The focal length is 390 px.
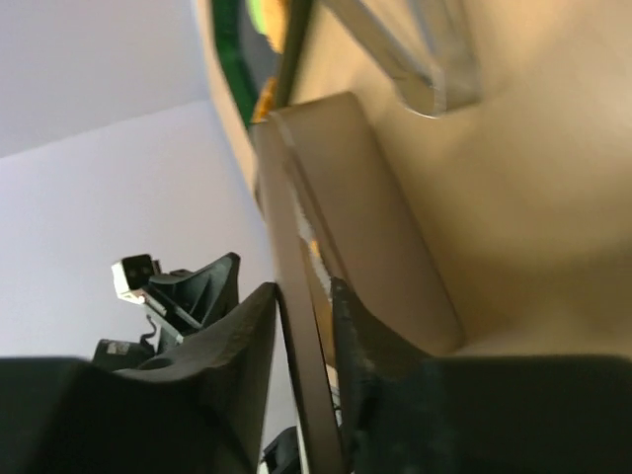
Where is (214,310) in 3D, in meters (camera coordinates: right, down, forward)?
(-0.108, 0.074, 0.409)

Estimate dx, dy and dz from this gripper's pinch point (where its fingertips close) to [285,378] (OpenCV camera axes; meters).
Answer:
(-0.064, 0.281, 0.695)

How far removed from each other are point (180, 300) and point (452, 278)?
0.324 meters

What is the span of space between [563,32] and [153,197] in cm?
91.4

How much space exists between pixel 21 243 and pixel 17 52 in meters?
0.398

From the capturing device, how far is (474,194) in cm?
17.2

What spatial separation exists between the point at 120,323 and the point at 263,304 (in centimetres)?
82.7

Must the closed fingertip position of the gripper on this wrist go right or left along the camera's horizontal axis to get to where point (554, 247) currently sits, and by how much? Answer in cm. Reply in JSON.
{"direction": "right", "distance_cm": 9.2}

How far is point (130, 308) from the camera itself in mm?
833

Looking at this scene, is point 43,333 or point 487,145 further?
point 43,333

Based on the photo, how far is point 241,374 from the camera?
0.082 meters

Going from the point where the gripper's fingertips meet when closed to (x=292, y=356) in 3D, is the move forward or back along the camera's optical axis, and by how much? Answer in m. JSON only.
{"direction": "back", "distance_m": 0.026}

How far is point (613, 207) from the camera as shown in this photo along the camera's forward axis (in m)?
0.115

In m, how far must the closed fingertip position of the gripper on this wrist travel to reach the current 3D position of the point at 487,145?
0.092

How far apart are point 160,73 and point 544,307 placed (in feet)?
2.866

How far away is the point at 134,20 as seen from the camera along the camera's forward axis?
0.680 meters

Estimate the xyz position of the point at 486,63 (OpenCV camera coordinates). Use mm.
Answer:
(61, -63, 139)

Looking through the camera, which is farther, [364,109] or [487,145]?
[364,109]

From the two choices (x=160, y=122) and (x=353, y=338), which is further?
(x=160, y=122)

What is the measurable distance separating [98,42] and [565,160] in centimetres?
80.7

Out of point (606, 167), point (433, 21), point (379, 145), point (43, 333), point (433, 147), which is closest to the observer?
point (606, 167)

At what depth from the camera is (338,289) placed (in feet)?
0.432

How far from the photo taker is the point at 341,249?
21.7 cm

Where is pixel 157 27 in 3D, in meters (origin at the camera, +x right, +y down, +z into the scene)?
(-0.296, -0.392, 0.712)

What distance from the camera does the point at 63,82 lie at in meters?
0.735

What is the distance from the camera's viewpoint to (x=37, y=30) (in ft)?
2.042

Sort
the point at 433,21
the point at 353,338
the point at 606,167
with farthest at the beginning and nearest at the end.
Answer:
the point at 433,21, the point at 606,167, the point at 353,338
